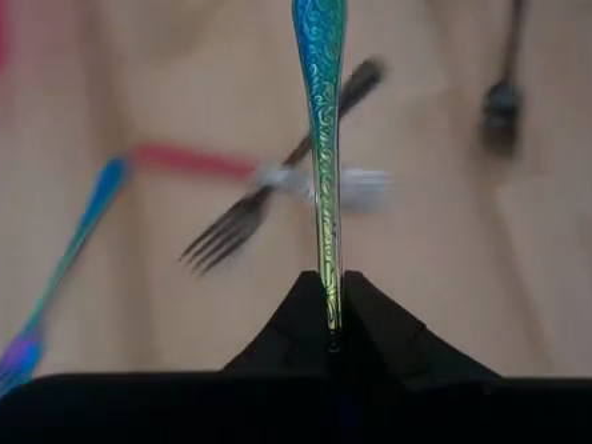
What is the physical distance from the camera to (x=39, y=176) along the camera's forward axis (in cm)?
33.2

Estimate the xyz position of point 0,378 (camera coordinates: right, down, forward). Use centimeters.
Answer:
(-20.5, 10.9, 30.0)

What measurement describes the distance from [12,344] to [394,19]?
0.37 metres

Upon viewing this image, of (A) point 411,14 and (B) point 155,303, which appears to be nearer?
(B) point 155,303

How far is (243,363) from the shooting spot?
6.3cm

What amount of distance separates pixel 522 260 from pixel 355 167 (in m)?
0.13

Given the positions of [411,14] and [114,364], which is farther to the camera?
[411,14]

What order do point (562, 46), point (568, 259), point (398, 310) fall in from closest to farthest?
point (398, 310) < point (568, 259) < point (562, 46)

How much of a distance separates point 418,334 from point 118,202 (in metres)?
0.29

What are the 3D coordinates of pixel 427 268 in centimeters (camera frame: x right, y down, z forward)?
(9.1, 3.2, 29.6)

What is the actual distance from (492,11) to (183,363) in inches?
13.77

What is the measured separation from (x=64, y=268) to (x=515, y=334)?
1.045 ft

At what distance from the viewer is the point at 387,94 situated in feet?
1.06

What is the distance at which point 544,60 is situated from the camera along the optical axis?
1.051ft

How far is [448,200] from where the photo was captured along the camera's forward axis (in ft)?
1.00

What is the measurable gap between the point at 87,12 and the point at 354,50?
22.4 cm

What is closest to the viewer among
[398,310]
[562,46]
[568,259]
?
[398,310]

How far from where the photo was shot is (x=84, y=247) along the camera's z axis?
0.32 m

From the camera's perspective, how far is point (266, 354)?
0.07m

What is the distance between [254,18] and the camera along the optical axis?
34.6cm

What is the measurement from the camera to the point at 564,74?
0.32m

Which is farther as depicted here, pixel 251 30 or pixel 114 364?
pixel 251 30

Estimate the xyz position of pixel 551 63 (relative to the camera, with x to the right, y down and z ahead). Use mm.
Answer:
(192, -119, 320)
